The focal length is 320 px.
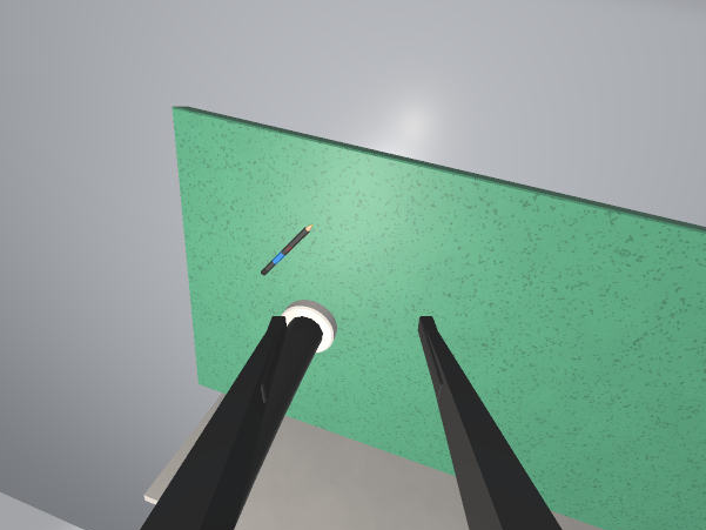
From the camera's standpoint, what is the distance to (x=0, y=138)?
136.9 centimetres

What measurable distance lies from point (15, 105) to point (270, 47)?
1127 millimetres

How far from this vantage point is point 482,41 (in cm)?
80.7

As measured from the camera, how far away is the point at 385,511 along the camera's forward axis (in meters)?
0.650

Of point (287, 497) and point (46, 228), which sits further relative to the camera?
point (46, 228)

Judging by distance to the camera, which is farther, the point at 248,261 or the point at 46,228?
the point at 46,228

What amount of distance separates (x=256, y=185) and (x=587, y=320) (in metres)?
0.456

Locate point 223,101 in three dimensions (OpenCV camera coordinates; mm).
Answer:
(-421, -537, 1051)

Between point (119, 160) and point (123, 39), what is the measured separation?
42.5 centimetres

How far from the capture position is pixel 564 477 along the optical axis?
0.522 meters

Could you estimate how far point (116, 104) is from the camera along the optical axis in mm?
1156

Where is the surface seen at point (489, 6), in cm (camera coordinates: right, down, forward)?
(33.5, -63.5, 77.3)

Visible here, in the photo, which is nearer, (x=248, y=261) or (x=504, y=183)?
(x=504, y=183)

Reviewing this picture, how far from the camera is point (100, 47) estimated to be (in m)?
1.077

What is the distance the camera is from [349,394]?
565 mm

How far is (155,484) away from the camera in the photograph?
0.628 meters

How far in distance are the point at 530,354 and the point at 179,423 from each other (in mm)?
2270

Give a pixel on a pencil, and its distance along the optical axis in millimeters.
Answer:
(286, 249), 452 millimeters
